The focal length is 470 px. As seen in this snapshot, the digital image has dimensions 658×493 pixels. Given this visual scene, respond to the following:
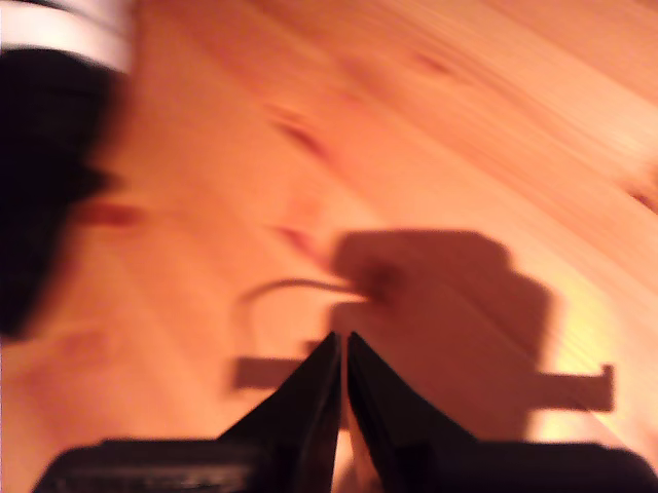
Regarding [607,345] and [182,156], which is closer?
[607,345]

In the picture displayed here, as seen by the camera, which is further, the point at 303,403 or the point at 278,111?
the point at 278,111

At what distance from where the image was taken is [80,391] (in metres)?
0.284

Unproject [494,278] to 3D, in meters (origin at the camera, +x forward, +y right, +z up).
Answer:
(0.243, 0.082, -0.017)

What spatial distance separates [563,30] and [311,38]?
6.24 inches

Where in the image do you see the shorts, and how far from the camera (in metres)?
(46, 174), 0.328 metres

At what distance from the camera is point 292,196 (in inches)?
11.33

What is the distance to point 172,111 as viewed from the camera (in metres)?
0.334

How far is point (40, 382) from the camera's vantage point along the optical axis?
0.959ft

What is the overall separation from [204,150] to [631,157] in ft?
0.830

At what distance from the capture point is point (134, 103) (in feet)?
1.135

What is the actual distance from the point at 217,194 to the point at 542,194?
0.634 feet

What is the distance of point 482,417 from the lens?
0.225 meters

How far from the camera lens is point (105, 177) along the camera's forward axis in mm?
331

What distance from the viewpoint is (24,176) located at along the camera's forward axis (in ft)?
1.057

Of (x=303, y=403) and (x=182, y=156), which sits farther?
(x=182, y=156)

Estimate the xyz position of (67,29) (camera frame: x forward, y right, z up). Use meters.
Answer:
(0.337, -0.193, 0.157)
